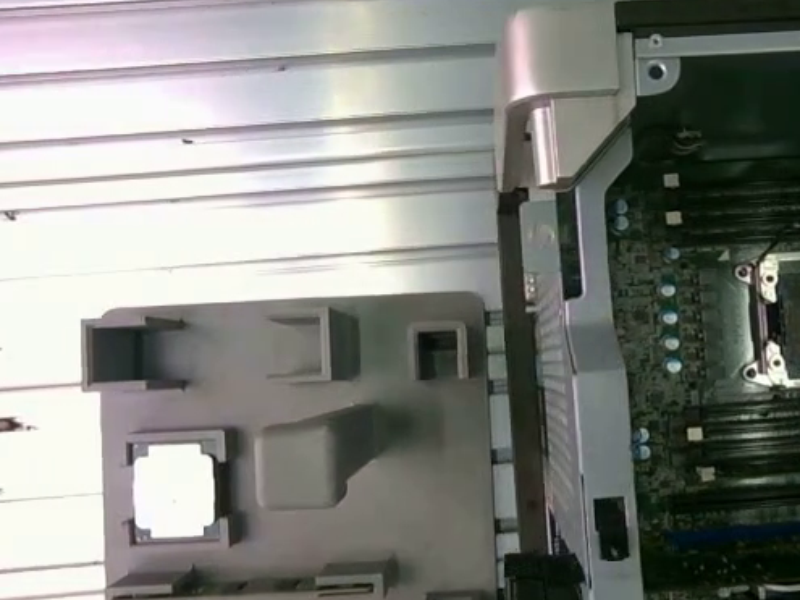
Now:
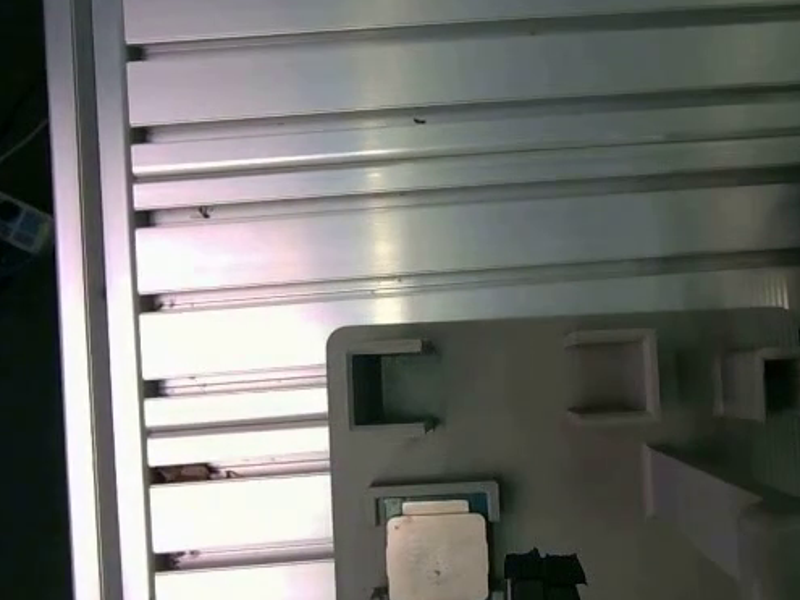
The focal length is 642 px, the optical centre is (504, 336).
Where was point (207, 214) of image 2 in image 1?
[16, 217]
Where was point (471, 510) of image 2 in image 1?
[202, 452]
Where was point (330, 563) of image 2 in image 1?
[101, 497]
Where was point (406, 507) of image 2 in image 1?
[151, 449]
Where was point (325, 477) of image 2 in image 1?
[97, 429]
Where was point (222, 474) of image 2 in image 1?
[23, 428]
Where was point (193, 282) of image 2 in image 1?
[3, 271]
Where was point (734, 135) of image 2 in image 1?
[441, 152]
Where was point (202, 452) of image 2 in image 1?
[8, 408]
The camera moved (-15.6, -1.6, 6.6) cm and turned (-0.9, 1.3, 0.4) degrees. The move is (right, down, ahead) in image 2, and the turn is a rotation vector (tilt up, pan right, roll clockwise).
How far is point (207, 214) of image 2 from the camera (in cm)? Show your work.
Same point in image 1: (16, 217)
Lens distortion: small
Corrected for the turn = (16, 217) rotated by (0.9, -1.3, -0.4) degrees = (-10, 208)
Shift in x = -10 - 207 = -217 px
Pixels from centre = -10 - 504 = -514 px
Depth = (focal length * move right - pixels from centre * move ahead) / shift = (642 * (-15.6) - (-514) * 6.6) / (-217) = (-10015.2 - (-3392.4)) / (-217) = -6622.8 / (-217) = 30.5 cm
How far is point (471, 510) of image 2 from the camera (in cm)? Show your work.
Same point in image 1: (202, 452)
Lens distortion: small
Corrected for the turn = (202, 452) rotated by (0.9, -1.3, -0.4) degrees = (186, 445)
Shift in x = 186 - 471 = -285 px
Pixels from centre = 186 - 504 = -318 px
Depth = (focal length * move right - pixels from centre * move ahead) / shift = (642 * (-15.6) - (-318) * 6.6) / (-285) = (-10015.2 - (-2098.8)) / (-285) = -7916.4 / (-285) = 27.8 cm
